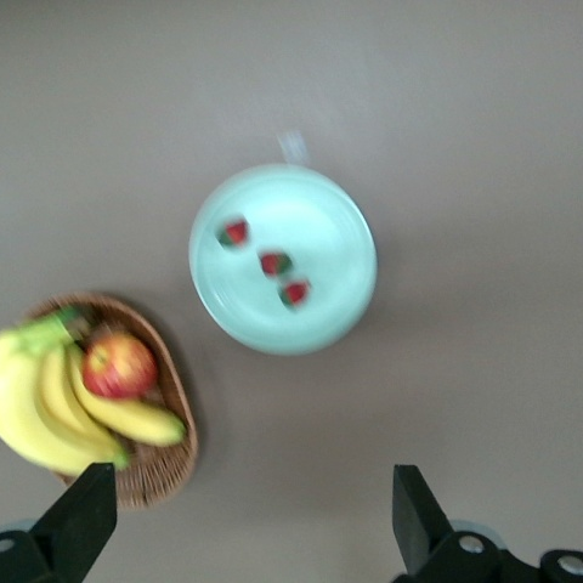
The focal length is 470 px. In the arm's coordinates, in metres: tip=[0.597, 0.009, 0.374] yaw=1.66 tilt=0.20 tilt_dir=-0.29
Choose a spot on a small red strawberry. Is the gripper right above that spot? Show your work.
Small red strawberry: pixel (275, 264)
Spot straight below the gripper: (300, 261)
Error right in the image ≈ -0.027 m
Error up in the image ≈ 0.000 m
Image right, in the arm's axes = (cos(yaw), sin(yaw)) = (cos(1.66), sin(1.66)) = (-0.089, 0.996)
Image up, in the arm's axes = (-sin(yaw), cos(yaw)) = (-0.996, -0.089)
Move = error right × image right + error up × image up = -0.027 × (-0.089, 0.996) + 0.000 × (-0.996, -0.089) = (0.002, -0.027) m
Goal = tip + move = (0.597, 0.009) + (0.002, -0.027) = (0.599, -0.018) m
Length of the move = √(0.002² + (-0.027)²) = 0.027 m
Lined up (within 0.02 m)? 0.027 ≥ 0.02, so no
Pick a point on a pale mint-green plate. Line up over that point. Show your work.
Pale mint-green plate: pixel (296, 211)
Spot straight below the gripper: (300, 261)
Error right in the image ≈ -0.004 m
Error up in the image ≈ 0.055 m
Image right, in the arm's axes = (cos(yaw), sin(yaw)) = (cos(1.66), sin(1.66)) = (-0.089, 0.996)
Image up, in the arm's axes = (-sin(yaw), cos(yaw)) = (-0.996, -0.089)
Move = error right × image right + error up × image up = -0.004 × (-0.089, 0.996) + 0.055 × (-0.996, -0.089) = (-0.054, -0.009) m
Goal = tip + move = (0.597, 0.009) + (-0.054, -0.009) = (0.543, 0.000) m
Length of the move = √((-0.054)² + (-0.009)²) = 0.055 m
Lined up to begin with (within 0.02 m)? 0.055 ≥ 0.02, so no
